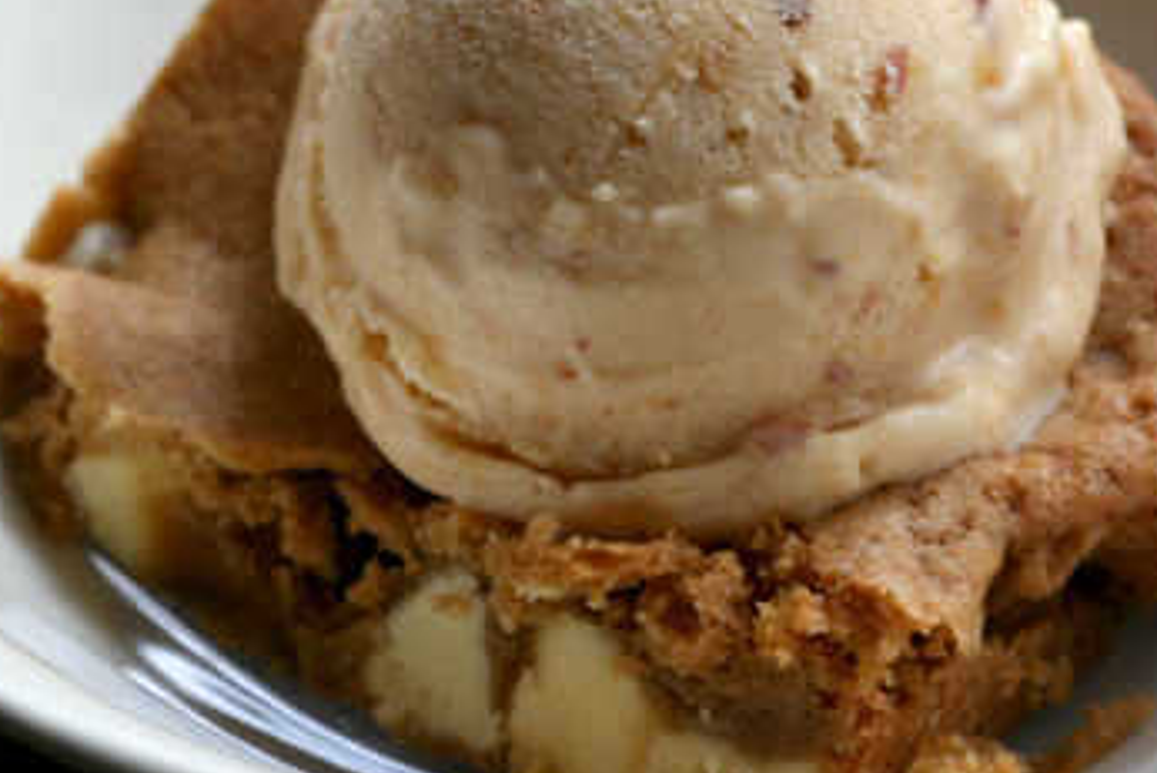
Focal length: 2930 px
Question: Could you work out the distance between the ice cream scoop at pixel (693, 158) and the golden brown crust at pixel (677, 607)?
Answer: ~1.1 inches.

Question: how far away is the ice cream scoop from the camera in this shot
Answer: ~7.5 inches.

